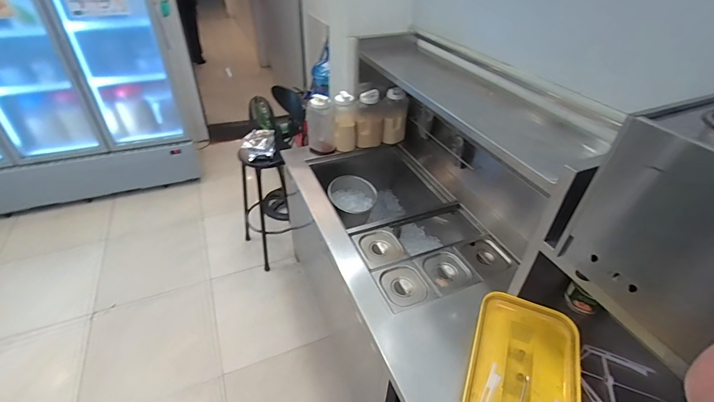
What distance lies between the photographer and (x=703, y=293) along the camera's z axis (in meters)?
0.639

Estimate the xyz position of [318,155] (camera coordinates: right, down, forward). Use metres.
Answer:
(-0.186, -0.224, 1.692)

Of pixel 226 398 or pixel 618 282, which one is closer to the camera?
pixel 618 282

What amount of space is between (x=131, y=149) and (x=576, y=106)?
2.662 metres

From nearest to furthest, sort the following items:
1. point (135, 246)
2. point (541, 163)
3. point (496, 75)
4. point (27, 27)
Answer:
1. point (541, 163)
2. point (496, 75)
3. point (27, 27)
4. point (135, 246)

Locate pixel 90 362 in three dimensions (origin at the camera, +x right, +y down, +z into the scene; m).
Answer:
(-1.259, 0.760, 1.653)

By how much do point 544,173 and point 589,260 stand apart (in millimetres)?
213

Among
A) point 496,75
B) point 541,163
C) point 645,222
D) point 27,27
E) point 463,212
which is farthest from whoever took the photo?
point 27,27

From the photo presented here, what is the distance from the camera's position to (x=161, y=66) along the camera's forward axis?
2.332 metres

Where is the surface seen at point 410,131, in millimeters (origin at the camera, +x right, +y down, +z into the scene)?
(270, -349, 1755)

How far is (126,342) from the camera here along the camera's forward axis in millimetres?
1735

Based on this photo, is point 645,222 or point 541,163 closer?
point 645,222

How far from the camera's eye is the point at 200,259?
2.346 meters

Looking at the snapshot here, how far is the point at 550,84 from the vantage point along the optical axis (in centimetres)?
107.4

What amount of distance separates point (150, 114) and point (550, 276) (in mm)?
2591

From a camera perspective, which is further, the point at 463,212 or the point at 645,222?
the point at 463,212

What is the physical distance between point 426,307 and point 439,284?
0.119 metres

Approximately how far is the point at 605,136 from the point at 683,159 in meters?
0.453

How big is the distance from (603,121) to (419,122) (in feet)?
2.667

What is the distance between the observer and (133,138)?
2452 mm

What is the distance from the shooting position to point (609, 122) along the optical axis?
3.164 ft

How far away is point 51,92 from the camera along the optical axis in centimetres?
209.5

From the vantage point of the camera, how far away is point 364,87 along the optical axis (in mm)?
1691
